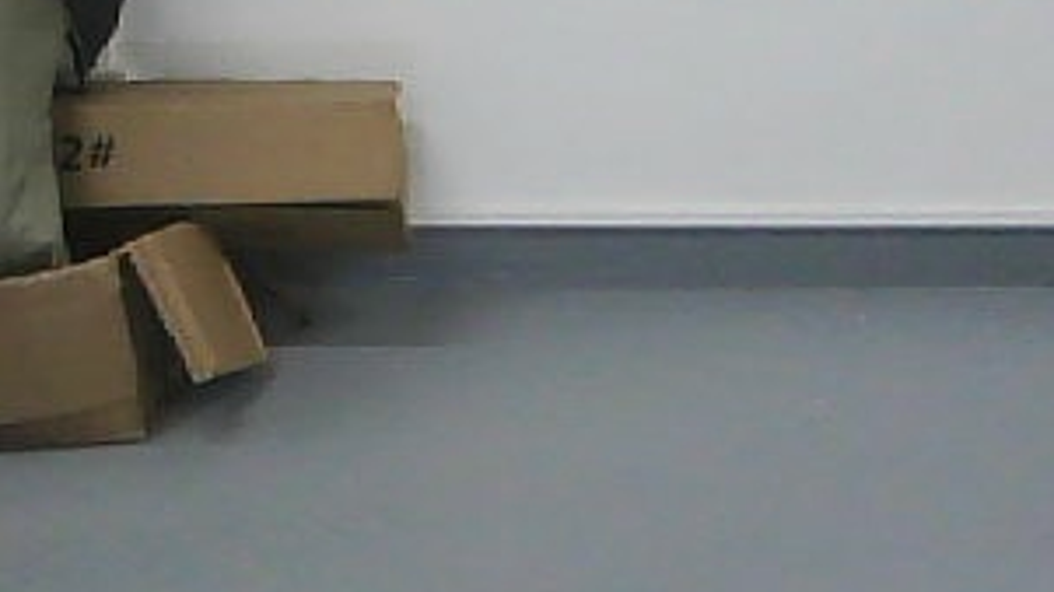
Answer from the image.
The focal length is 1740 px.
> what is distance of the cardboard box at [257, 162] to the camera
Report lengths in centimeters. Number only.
236.5
